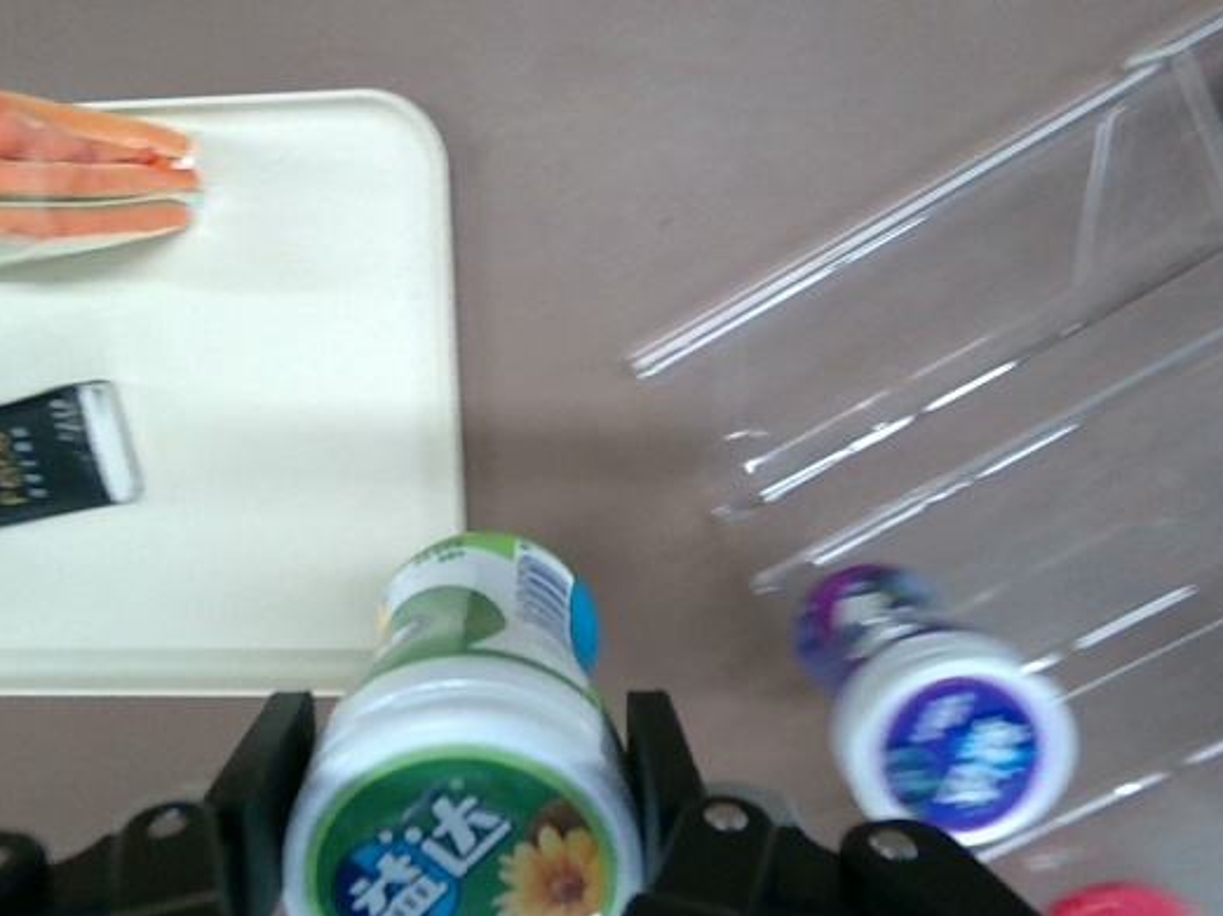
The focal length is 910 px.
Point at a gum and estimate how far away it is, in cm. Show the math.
Location: (468, 827)
Edges: (313, 755), (620, 755)
Size in pixels = 620 − 313 = 307 px
Physical size ≈ 4.5 cm
Depth = focal length × physical size ÷ size in pixels = 910 × 4.5 ÷ 307 = 13.3 cm
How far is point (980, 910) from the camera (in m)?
0.09
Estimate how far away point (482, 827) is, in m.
0.13
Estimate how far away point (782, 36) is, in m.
0.38
